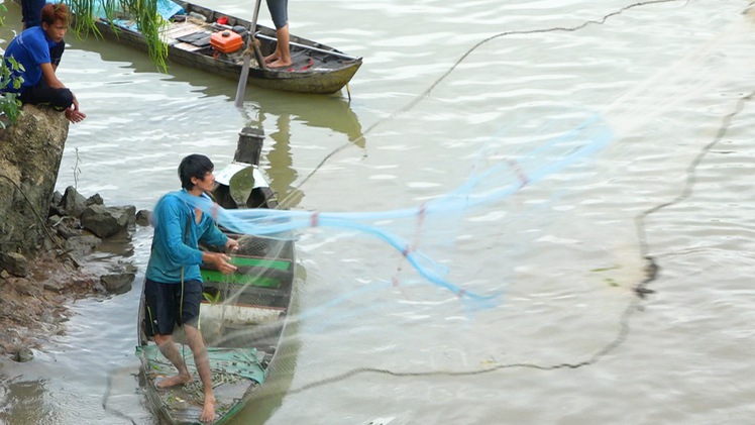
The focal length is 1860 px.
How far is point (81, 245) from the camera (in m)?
16.555
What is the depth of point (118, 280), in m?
15.547
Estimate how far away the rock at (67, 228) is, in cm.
1679.7
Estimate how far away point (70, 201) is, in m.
17.312
